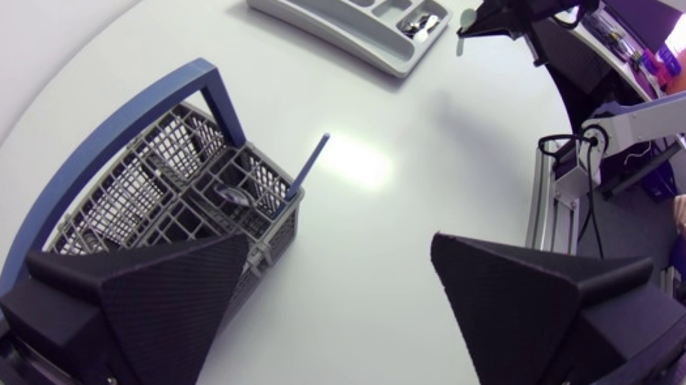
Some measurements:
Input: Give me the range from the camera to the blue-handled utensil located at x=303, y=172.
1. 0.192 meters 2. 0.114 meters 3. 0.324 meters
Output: 1. 0.192 meters
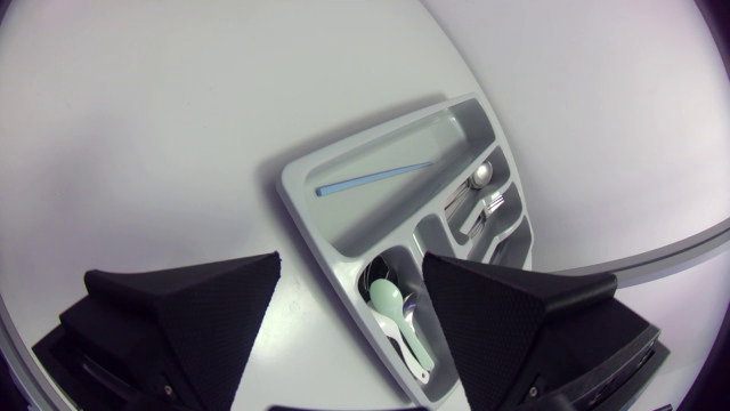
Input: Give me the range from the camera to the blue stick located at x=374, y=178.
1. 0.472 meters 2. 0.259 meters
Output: 2. 0.259 meters
